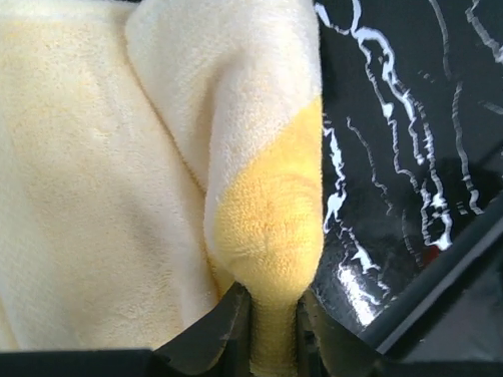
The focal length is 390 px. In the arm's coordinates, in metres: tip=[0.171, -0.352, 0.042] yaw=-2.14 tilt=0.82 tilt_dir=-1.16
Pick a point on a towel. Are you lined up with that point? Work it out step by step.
Towel: pixel (139, 141)
Where the gripper would land if it went straight down: (238, 271)
Offset right in the image ≈ -0.041 m
Offset up in the image ≈ 0.055 m
Image right, in the arm's axes = (cos(yaw), sin(yaw)) = (cos(-2.14), sin(-2.14)) = (-0.539, -0.842)
Image up, in the arm's axes = (-sin(yaw), cos(yaw)) = (0.842, -0.539)
Move = offset right * image right + offset up * image up = -0.041 * (-0.539, -0.842) + 0.055 * (0.842, -0.539) = (0.068, 0.005) m
Target = tip + move = (0.171, -0.352) + (0.068, 0.005) = (0.239, -0.347) m
Length of the move = sqrt(0.068^2 + 0.005^2) = 0.068 m
Lined up (within 0.02 m)? 0.068 >= 0.02, so no
